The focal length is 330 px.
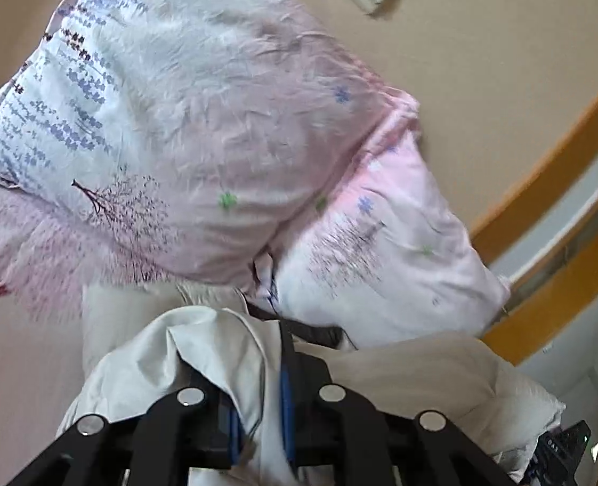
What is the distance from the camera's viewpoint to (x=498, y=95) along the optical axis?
46.3 centimetres

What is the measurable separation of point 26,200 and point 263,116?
0.955 feet

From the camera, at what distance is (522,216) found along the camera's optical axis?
675 mm

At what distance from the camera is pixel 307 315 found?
1.655 feet

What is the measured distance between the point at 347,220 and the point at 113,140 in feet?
1.083

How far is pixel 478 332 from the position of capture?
653mm

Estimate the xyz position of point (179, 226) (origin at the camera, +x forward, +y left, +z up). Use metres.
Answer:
(0.357, 0.136, 0.020)

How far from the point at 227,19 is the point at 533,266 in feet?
3.292

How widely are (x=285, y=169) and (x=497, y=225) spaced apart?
560 millimetres

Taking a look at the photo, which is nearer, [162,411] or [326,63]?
[162,411]

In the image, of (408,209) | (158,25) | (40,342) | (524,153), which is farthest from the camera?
(524,153)

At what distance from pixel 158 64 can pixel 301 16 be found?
16.6 centimetres

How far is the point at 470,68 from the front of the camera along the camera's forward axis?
0.425m

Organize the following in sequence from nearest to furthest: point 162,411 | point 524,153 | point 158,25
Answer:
1. point 162,411
2. point 158,25
3. point 524,153

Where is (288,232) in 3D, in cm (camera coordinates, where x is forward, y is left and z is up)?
(48.3, 1.6, 1.6)

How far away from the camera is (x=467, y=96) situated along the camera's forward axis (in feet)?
1.509

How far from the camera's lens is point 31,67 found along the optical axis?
0.234 meters

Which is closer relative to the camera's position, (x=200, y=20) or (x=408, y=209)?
(x=200, y=20)

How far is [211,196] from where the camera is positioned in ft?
1.181

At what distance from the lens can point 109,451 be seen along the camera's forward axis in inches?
2.21

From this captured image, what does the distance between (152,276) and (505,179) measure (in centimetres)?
69.1

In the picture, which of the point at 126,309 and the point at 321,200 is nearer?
the point at 126,309

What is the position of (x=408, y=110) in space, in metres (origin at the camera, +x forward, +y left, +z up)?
(0.416, -0.158, 0.184)
